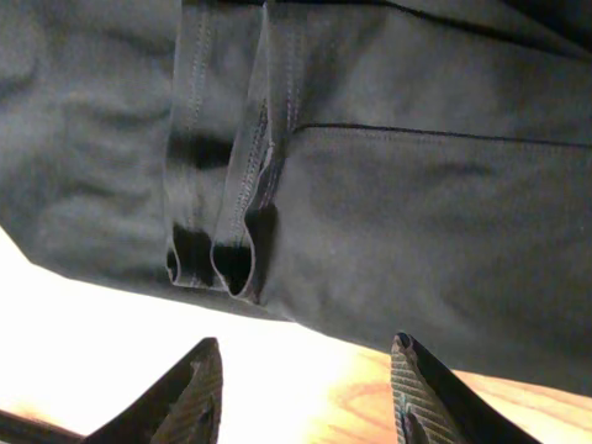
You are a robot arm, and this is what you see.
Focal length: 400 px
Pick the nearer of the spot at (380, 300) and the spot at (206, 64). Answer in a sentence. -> From the camera's viewpoint, the closer of the spot at (380, 300) and the spot at (206, 64) is the spot at (206, 64).
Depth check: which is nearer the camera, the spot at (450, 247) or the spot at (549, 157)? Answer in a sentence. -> Between the spot at (450, 247) and the spot at (549, 157), the one closer to the camera is the spot at (549, 157).
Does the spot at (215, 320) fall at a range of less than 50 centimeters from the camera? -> yes
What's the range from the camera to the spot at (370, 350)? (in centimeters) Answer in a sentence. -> The distance between the camera and the spot at (370, 350) comes out to 24.1 centimeters.
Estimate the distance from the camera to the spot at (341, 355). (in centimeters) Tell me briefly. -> The spot at (341, 355) sits 24.8 centimeters from the camera.
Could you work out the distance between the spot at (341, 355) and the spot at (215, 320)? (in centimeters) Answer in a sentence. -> The straight-line distance between the spot at (341, 355) and the spot at (215, 320) is 8.1 centimeters.
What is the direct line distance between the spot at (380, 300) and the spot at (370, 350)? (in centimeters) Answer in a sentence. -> The distance from the spot at (380, 300) to the spot at (370, 350) is 4.2 centimeters.
